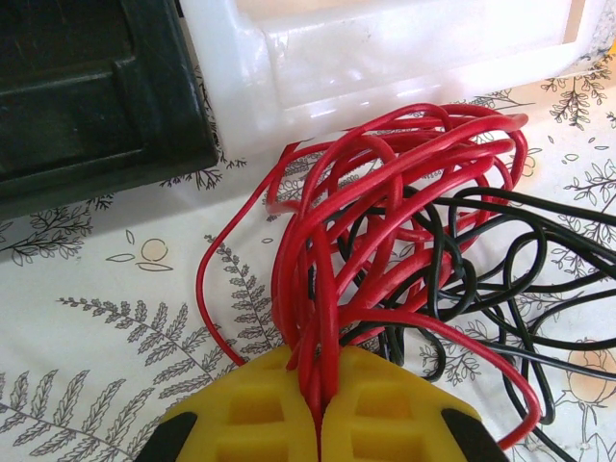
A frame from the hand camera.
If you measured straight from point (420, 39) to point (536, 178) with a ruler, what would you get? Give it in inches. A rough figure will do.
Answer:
3 inches
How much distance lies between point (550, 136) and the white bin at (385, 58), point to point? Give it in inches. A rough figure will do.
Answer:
3 inches
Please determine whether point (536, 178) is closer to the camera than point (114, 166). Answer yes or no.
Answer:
No
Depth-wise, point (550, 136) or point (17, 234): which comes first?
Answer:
Point (17, 234)
